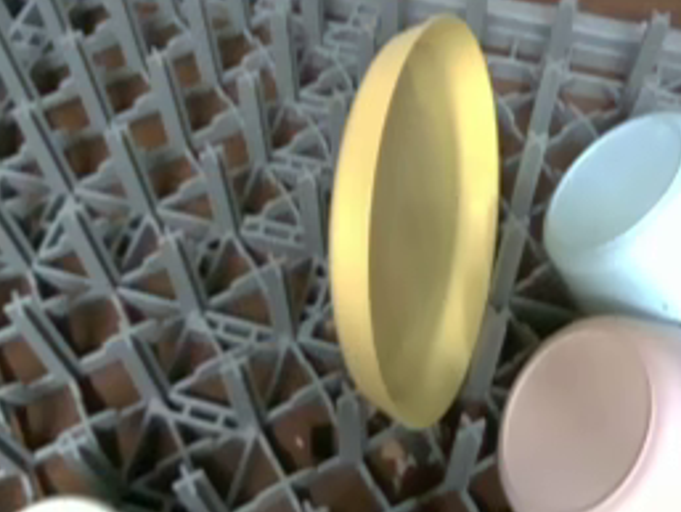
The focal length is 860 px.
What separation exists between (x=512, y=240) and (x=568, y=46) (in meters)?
0.161

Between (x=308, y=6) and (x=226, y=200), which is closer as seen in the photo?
(x=226, y=200)

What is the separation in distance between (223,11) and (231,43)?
25mm

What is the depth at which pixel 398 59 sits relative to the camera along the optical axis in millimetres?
332

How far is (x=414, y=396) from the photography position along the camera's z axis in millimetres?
384

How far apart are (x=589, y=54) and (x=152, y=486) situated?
380mm

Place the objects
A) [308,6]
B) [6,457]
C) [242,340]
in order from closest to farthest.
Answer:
[6,457]
[242,340]
[308,6]

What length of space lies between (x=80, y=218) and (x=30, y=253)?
5.0 cm

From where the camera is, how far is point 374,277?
334mm

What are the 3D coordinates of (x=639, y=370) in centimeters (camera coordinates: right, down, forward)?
(12.1, 4.6, 34.7)

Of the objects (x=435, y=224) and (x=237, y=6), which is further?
(x=237, y=6)

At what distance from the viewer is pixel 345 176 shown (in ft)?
1.040

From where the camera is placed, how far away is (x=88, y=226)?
0.474 metres

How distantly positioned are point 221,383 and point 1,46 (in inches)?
10.02

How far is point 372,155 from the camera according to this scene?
1.024ft

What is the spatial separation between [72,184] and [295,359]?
177 mm

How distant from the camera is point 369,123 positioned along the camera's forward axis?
1.044ft

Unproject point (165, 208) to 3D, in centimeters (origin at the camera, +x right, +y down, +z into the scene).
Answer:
(-10.3, -2.9, 51.1)

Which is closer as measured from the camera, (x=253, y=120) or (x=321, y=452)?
(x=321, y=452)

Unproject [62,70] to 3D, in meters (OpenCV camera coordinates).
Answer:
(-0.188, -0.126, 0.585)

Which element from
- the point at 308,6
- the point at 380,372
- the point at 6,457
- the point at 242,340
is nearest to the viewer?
the point at 380,372

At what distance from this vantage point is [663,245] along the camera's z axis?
38.2 cm

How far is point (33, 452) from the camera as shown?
0.450m
